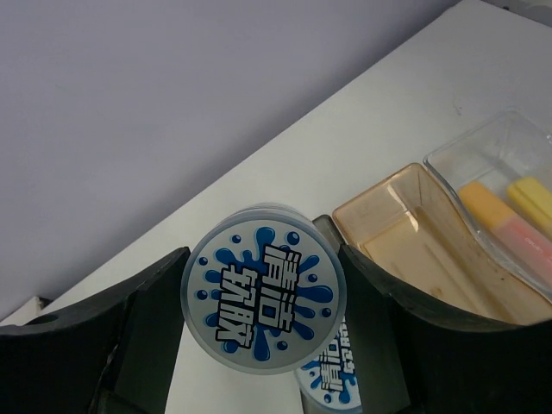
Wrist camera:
- Distance, the point at (329, 364) to the point at (164, 153), in centimeters? Just the number.
= 30.0
- Where along the depth axis is the point at (355, 291), counting from the camera, in centimeters? Just the number.
= 11.6
- distance the point at (355, 291) and the point at (443, 40)
(Unit: centimeters) Just the number.
= 40.7
- Estimate the real-world distance between the point at (279, 60) and the point at (158, 344). (Unit: centimeters) Just the number.
= 35.0
- how much farther is the point at (164, 153) compared to the point at (158, 344)
(Unit: centimeters) Just the number.
= 30.1
